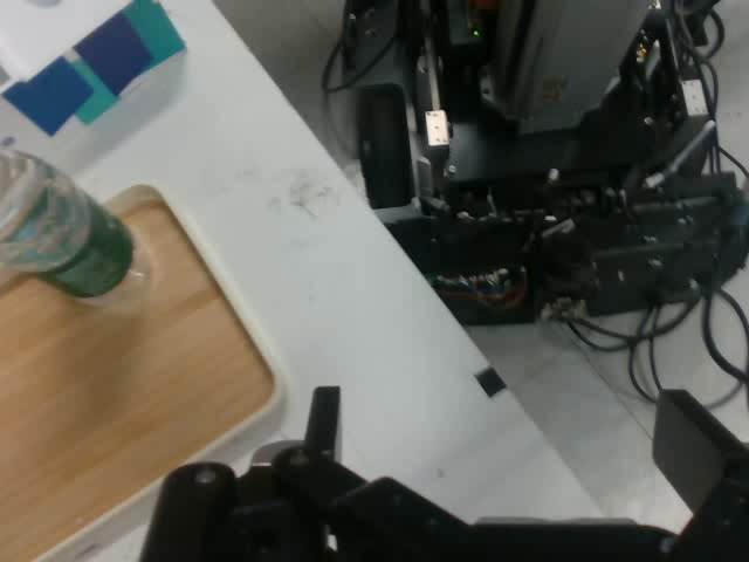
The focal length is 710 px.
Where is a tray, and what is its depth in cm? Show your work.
Location: (117, 398)
Edge pixels: (15, 282), (151, 483)
Apparent size = sqrt((151 - 15)^2 + (483 - 282)^2) = 243 px
True size: about 17.3 cm
Depth = focal length * true size / apparent size = 710 * 17.3 / 243 = 50.5 cm
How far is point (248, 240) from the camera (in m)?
0.506
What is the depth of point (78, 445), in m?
0.476
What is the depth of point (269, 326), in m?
0.492
